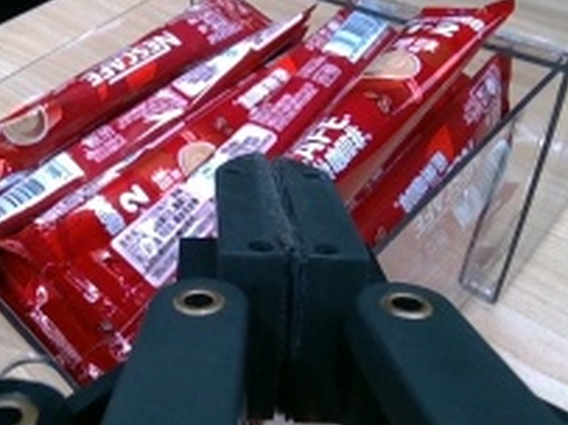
the spot at pixel (x=440, y=102) depth value: 7.0 inches
range to the sachets at pixel (x=186, y=132): 6.6 inches
the spot at pixel (x=208, y=289) z-depth: 3.0 inches
depth of the spot at pixel (x=471, y=1): 15.1 inches
camera-to-spot at pixel (x=37, y=197) distance: 6.6 inches
the sachets at pixel (x=186, y=132) to the spot at pixel (x=225, y=314) dist: 4.1 inches
nearer item, the spot at pixel (x=225, y=314) vs the spot at pixel (x=132, y=130): the spot at pixel (x=225, y=314)
